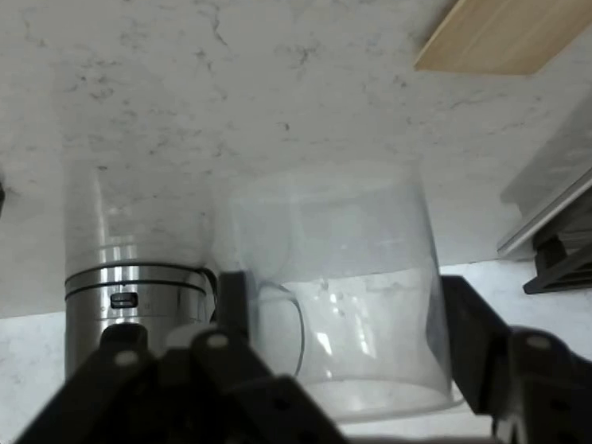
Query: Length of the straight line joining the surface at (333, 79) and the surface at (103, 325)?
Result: About 31.0 cm apart.
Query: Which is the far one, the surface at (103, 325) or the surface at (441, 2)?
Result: The surface at (103, 325), it's more distant.
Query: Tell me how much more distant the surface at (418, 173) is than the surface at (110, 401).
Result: The surface at (418, 173) is 30.0 cm farther back.
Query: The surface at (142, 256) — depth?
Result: Estimated at 48.5 cm.
